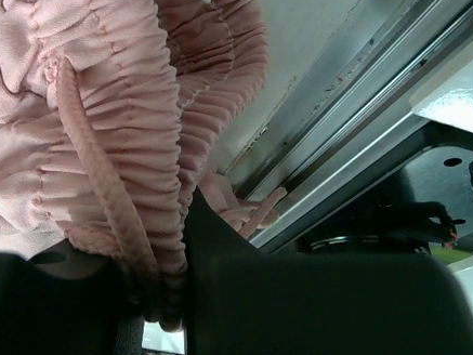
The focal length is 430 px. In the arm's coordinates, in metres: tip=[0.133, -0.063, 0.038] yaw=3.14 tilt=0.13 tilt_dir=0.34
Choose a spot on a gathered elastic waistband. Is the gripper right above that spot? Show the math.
Gathered elastic waistband: pixel (130, 70)
Spot straight below the gripper: (178, 109)
Error right in the picture: about -0.005 m
Error up in the picture: about 0.061 m
Picture right, in the arm's axes = (cos(yaw), sin(yaw)) = (cos(3.14), sin(3.14)) = (-1.000, 0.002)
Picture up, in the arm's axes = (-sin(yaw), cos(yaw)) = (-0.002, -1.000)
Move = error right * picture right + error up * picture up = -0.005 * (-1.000, 0.002) + 0.061 * (-0.002, -1.000) = (0.005, -0.061) m
New position = tip + move = (0.133, -0.063) + (0.005, -0.061) = (0.138, -0.124) m
Length of the move = sqrt(0.005^2 + (-0.061)^2) = 0.061 m
Lined up (within 0.02 m)? 0.061 >= 0.02, so no
